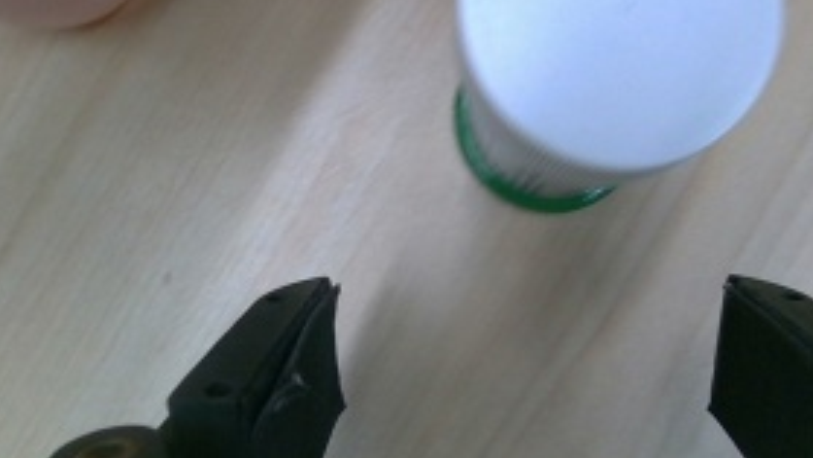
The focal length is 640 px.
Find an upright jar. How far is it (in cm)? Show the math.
Location: (616, 53)
Edges: (461, 71), (770, 71)
Span in the image = 770 − 461 = 309 px
Actual span ≈ 3.8 cm
Distance from the camera = focal length × actual span / span in the image = 640 × 3.8 / 309 = 7.9 cm
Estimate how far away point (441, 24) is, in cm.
13.1
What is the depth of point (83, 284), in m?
0.13
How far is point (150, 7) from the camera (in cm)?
12.7
